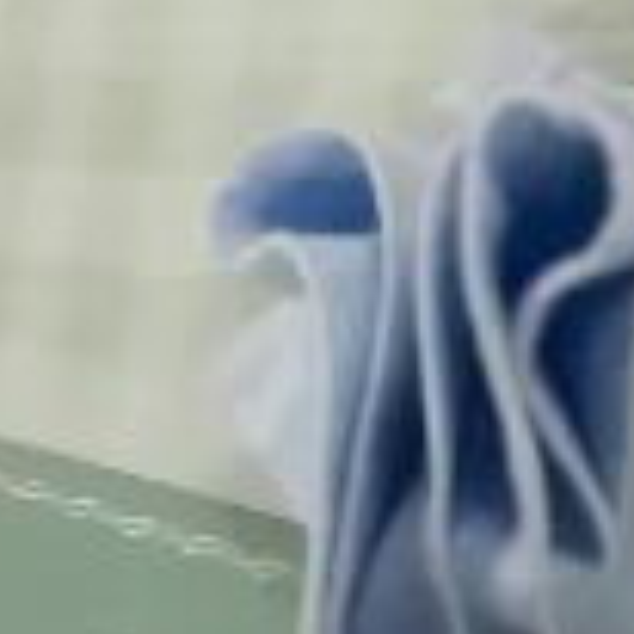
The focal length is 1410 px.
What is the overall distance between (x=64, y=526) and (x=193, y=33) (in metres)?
0.205

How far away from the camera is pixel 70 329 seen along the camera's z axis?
0.594 m

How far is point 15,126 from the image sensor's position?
25.04 inches

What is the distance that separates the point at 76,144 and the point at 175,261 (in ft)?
0.275

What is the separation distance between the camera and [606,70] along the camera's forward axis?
437 mm

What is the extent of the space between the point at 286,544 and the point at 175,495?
0.063 meters

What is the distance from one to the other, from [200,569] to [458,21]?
217mm

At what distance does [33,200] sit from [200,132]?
0.341 ft

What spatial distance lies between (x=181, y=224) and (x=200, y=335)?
4.6cm

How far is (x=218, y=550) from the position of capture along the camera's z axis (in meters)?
0.519

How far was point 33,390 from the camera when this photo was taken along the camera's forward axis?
1.987 feet

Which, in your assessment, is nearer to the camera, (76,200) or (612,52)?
(612,52)

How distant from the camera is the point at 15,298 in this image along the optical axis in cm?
62.3

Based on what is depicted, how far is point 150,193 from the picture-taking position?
0.570 meters

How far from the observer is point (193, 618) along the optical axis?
52.1 cm

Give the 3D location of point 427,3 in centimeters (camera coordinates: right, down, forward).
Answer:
(3.7, -10.5, 48.8)

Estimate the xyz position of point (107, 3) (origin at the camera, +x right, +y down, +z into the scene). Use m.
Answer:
(-0.087, -0.130, 0.606)

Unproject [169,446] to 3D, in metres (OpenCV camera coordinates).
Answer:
(-0.057, 0.050, 0.544)

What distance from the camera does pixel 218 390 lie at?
53.2 centimetres
